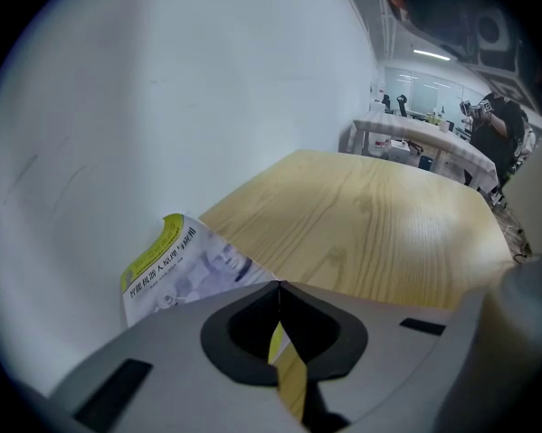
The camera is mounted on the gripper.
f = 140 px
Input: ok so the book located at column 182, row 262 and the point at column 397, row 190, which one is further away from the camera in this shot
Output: point at column 397, row 190
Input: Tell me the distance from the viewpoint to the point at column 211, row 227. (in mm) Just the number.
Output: 250
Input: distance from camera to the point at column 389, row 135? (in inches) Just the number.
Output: 24.9
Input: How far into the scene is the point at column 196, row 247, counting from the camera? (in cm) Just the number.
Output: 19.5
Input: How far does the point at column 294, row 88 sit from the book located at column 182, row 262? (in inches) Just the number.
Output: 22.7
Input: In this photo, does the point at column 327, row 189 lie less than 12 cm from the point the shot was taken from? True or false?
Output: False.
